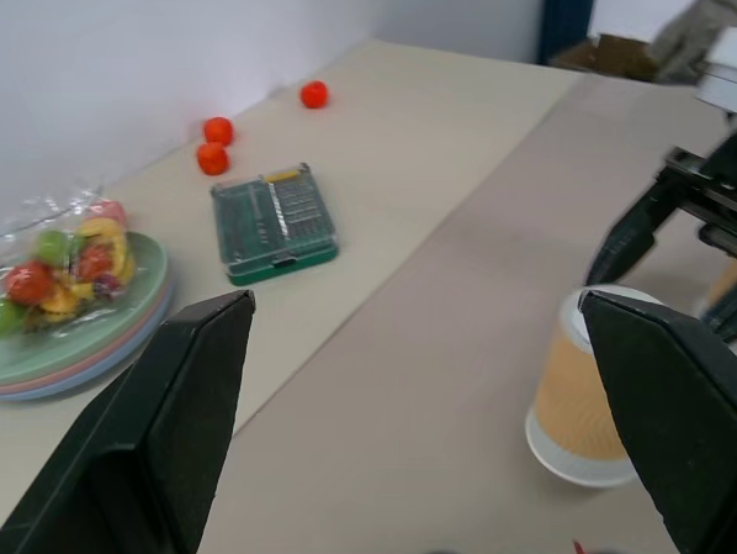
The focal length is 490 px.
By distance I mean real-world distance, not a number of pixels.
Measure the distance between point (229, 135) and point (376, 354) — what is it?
42.6cm

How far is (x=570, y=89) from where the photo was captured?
2.252ft

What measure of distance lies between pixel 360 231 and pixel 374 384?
187 millimetres

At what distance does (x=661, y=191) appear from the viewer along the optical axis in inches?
10.16

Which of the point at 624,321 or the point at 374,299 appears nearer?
the point at 624,321

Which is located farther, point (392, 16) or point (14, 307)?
point (392, 16)

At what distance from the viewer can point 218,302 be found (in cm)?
8.8

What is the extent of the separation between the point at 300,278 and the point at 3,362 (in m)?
0.24

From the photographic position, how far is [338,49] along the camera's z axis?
2.816 ft

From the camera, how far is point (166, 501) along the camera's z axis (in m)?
0.06

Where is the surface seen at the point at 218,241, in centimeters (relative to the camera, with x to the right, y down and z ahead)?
(-14.4, -3.4, 47.0)

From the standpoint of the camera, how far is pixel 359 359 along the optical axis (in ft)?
1.24

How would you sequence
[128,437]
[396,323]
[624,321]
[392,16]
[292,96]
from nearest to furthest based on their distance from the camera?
[128,437] < [624,321] < [396,323] < [292,96] < [392,16]

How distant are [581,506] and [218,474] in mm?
263

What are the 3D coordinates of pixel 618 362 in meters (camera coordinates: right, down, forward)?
(0.046, 0.016, 0.088)

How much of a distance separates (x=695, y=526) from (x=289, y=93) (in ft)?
2.64

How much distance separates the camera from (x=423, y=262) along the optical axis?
45.0 cm

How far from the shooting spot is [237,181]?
546 millimetres

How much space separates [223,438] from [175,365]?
0.071ft

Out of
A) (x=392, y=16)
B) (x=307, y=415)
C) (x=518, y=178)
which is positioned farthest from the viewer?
(x=392, y=16)

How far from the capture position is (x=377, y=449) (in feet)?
1.04

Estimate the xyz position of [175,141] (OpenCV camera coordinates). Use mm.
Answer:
(-267, -188, 675)

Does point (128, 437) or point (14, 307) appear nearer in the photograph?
point (128, 437)
